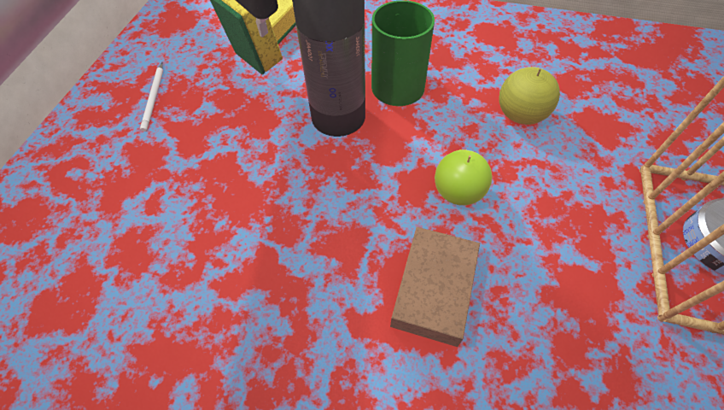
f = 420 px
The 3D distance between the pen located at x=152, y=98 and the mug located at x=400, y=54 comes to 358 mm.
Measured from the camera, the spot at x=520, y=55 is 655 mm away.
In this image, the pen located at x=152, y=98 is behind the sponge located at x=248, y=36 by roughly 86 mm.
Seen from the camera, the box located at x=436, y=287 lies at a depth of 424 mm.
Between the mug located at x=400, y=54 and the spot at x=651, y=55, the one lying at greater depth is the spot at x=651, y=55.
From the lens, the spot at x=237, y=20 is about 497 mm away.
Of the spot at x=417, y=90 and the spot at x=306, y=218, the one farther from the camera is the spot at x=417, y=90.
